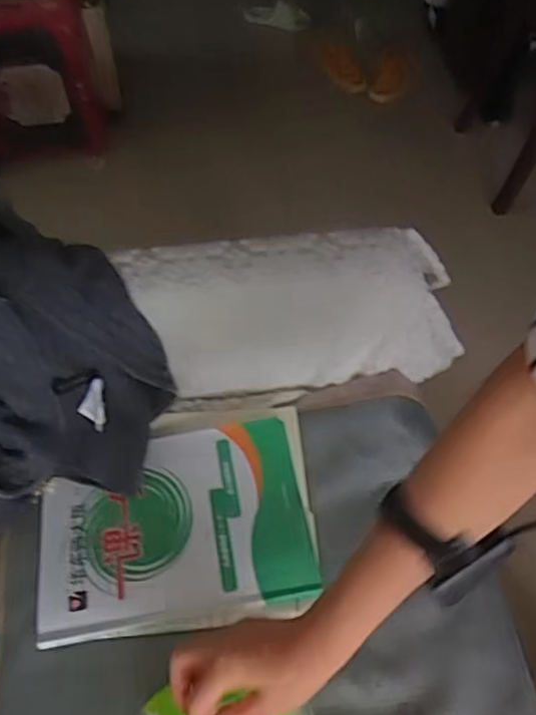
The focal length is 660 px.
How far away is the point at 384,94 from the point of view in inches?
79.94

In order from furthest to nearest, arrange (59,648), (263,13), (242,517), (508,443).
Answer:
(263,13) → (242,517) → (59,648) → (508,443)

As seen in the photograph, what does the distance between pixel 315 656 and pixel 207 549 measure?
25.9 centimetres

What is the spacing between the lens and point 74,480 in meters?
0.763

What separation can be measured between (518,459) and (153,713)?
40.7cm

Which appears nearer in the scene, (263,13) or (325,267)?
(325,267)

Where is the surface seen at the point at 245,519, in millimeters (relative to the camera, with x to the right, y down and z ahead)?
(-25, 181, 740)

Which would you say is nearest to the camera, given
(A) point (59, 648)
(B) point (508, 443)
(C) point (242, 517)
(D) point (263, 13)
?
(B) point (508, 443)

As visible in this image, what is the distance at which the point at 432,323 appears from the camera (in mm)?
783

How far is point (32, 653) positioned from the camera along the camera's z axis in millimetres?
669

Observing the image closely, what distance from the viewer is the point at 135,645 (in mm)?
665

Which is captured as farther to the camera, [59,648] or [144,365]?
[144,365]

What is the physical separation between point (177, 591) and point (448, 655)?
279mm

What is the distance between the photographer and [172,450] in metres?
0.787

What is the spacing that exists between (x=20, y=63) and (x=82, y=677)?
1.689 metres

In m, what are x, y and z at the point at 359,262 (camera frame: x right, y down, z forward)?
(0.104, -0.109, 0.754)

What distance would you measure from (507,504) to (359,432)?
0.368 meters

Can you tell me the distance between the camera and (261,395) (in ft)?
2.809

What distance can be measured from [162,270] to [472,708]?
549 millimetres

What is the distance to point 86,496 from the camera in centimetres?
75.4

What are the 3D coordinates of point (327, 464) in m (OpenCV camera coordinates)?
(0.070, 0.127, 0.786)

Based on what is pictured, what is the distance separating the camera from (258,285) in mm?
748

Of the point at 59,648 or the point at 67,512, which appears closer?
the point at 59,648
